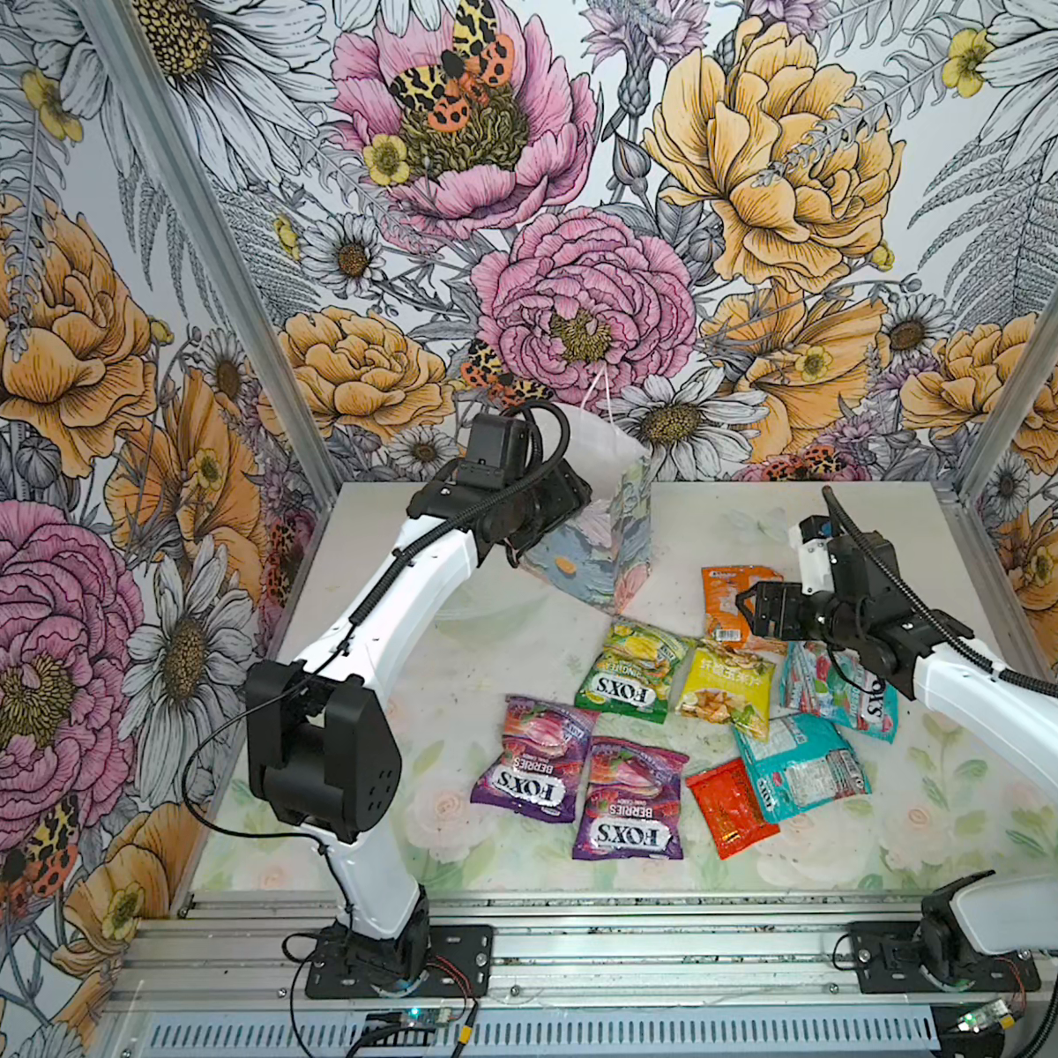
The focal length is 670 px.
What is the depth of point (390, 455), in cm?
122.9
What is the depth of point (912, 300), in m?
1.00
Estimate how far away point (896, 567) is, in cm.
66.7
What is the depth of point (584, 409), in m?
0.97
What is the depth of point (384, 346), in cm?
105.1
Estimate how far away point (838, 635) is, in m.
0.72
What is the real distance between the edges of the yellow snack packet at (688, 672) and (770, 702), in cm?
12.3
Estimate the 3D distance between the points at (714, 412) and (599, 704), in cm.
53.5
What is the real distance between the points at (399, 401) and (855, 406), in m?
0.78
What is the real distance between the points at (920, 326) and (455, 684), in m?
0.89
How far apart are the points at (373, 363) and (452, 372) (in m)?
0.12
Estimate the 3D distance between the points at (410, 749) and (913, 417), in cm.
97.6
